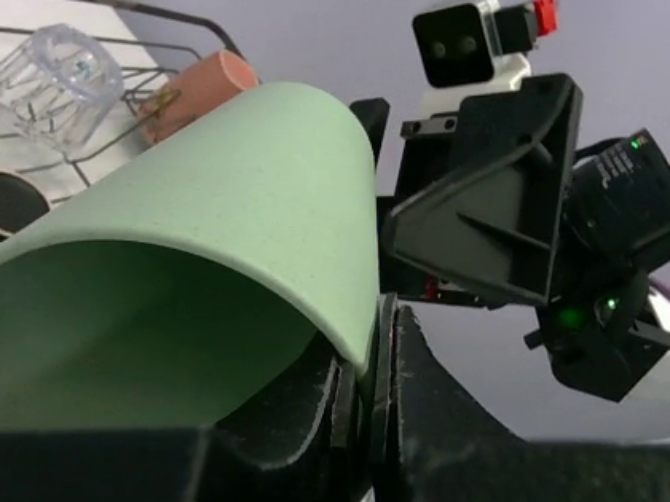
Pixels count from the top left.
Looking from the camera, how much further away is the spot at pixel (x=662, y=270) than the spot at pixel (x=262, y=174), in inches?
22.0 inches.
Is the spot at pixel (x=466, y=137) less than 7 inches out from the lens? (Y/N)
N
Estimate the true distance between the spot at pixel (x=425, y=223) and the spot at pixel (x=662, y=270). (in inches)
Roughly 24.1 inches in a straight line.
